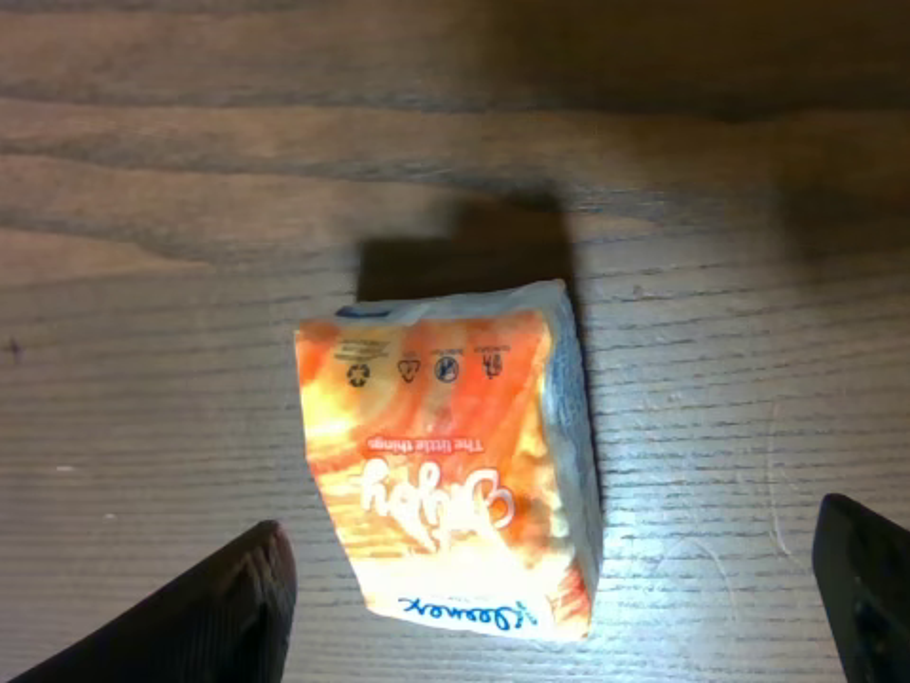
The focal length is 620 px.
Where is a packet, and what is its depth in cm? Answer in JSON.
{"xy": [438, 378], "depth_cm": 11.1}
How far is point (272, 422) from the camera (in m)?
0.15
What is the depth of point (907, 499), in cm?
14.1
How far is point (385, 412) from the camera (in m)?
0.11
